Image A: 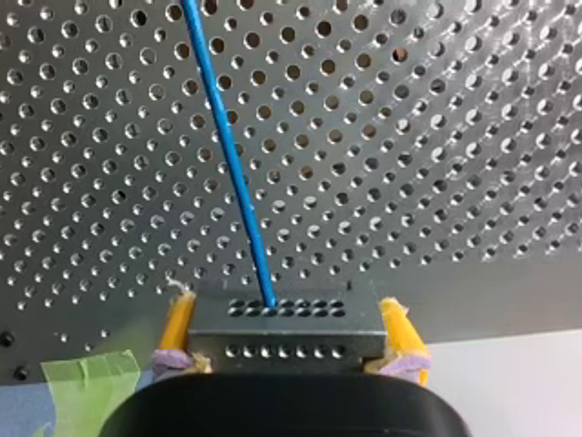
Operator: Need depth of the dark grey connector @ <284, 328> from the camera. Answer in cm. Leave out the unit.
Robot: 11.5
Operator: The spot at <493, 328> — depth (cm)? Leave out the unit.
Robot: 38.1
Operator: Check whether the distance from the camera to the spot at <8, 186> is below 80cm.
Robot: yes
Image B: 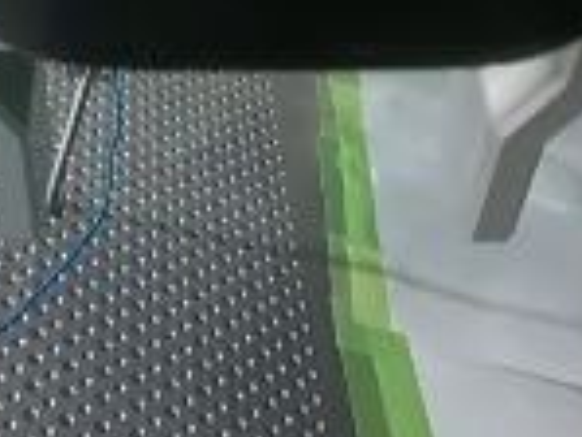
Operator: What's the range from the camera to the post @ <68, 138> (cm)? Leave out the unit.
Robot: 73.3
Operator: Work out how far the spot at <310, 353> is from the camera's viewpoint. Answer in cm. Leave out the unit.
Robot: 74.7
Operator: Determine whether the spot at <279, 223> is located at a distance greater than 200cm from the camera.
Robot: no
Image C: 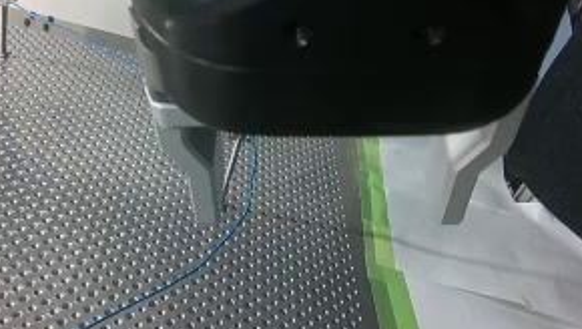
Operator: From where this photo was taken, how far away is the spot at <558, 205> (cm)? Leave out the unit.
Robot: 102.8
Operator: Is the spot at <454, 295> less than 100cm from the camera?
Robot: yes
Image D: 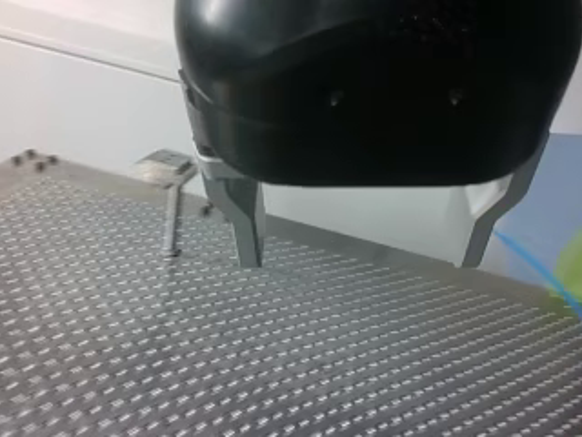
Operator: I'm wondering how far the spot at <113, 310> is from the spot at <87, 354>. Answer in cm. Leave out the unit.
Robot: 5.9
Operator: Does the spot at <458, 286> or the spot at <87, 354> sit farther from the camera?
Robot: spot at <458, 286>
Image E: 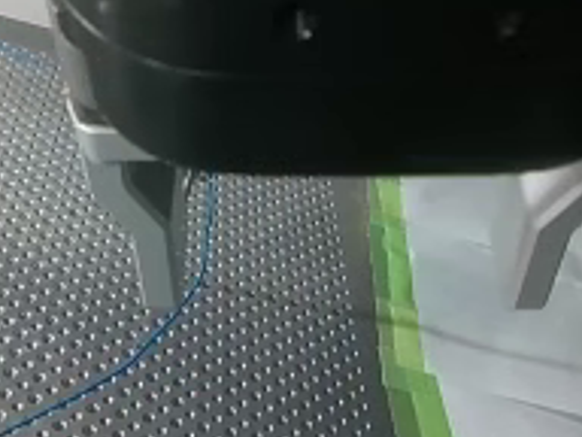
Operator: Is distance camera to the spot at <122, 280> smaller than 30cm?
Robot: no
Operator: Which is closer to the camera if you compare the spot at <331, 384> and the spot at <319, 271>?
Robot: spot at <331, 384>
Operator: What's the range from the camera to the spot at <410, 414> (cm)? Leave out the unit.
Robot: 73.7
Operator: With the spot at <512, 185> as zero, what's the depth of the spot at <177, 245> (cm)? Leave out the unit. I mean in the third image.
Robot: -42.6
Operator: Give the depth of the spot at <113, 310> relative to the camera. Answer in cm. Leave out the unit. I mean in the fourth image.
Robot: 48.1
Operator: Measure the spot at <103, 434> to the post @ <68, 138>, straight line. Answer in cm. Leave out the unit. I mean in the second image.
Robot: 19.6
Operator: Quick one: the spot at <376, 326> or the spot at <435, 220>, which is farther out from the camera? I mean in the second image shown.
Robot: spot at <435, 220>
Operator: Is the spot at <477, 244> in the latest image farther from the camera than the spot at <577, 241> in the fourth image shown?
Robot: yes
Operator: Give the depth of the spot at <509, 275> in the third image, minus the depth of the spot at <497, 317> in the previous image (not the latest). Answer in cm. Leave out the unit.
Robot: 25.2
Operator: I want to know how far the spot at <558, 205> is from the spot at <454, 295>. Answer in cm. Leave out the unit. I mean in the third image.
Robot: 35.8
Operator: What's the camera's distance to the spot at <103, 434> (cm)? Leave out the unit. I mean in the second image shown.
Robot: 63.8
